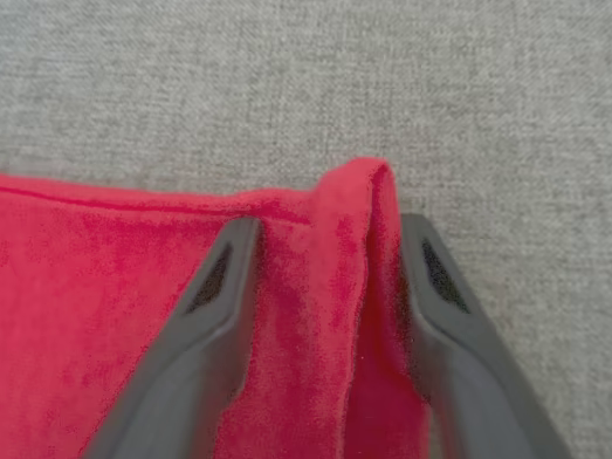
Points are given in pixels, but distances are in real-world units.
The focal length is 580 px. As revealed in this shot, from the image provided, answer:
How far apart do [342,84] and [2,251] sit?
70 millimetres

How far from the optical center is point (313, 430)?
92 millimetres

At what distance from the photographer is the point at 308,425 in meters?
0.093

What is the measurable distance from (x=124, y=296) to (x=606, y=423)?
8.2 centimetres

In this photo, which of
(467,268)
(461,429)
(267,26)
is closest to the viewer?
(461,429)

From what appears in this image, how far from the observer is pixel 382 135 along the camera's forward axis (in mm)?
104

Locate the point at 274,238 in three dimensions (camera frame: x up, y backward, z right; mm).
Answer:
(-1, -104, -6)

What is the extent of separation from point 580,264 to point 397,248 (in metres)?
0.031

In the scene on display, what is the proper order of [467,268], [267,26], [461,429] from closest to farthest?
[461,429], [467,268], [267,26]

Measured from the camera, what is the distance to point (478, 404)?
7.0 cm

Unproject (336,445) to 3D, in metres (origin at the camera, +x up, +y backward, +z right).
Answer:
(-0.034, -0.090, 0.005)

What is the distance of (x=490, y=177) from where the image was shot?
0.099m

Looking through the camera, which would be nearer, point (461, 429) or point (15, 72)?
point (461, 429)

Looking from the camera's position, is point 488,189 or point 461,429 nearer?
point 461,429

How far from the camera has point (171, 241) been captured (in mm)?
106

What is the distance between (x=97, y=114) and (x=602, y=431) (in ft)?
0.339

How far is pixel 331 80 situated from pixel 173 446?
0.233ft

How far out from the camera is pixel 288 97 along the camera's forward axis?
10.9 cm

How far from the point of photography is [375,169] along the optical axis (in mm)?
101

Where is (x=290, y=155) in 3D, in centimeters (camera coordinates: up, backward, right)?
(1.4, -10.4, -0.3)

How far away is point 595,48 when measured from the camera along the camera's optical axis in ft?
0.351

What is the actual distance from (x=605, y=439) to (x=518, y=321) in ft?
0.070

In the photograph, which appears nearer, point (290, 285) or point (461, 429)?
point (461, 429)
